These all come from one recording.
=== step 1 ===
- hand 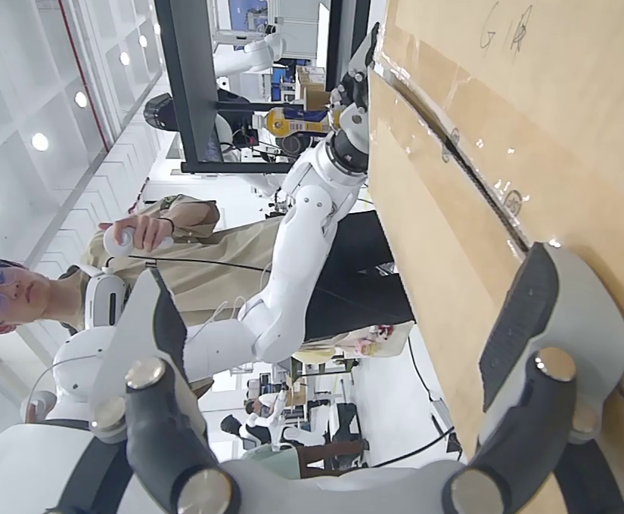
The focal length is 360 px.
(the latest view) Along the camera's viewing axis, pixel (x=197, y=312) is 33 inches out.
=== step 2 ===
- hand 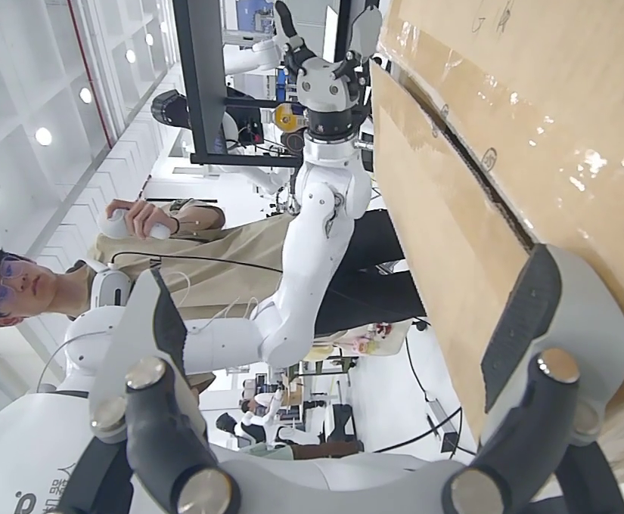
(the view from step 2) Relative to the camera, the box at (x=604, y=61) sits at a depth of 3 inches.
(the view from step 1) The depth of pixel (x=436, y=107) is 7 inches.
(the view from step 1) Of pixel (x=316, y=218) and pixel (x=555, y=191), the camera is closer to pixel (x=555, y=191).
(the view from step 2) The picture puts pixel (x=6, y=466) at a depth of 15 inches.
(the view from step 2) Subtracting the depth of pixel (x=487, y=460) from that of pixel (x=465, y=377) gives 4 inches.
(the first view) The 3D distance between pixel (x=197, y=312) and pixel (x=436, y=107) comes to 30 inches.
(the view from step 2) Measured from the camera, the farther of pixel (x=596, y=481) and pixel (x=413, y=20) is pixel (x=413, y=20).
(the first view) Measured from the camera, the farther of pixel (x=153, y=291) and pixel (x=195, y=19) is pixel (x=195, y=19).
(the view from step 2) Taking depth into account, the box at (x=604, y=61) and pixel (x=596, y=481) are 4 inches apart.
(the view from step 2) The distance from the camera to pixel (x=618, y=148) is 3 inches.
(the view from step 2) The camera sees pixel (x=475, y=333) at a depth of 6 inches.
